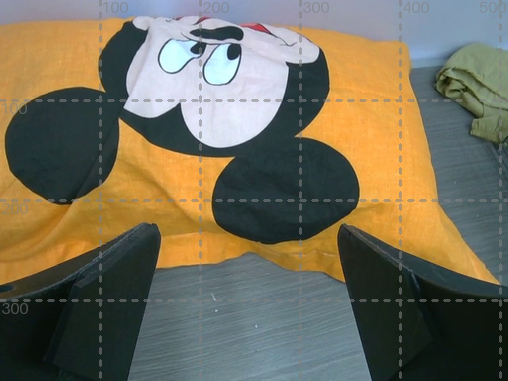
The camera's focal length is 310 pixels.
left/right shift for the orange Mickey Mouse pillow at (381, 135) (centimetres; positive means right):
15.1
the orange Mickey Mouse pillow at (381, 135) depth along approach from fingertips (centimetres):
19.6
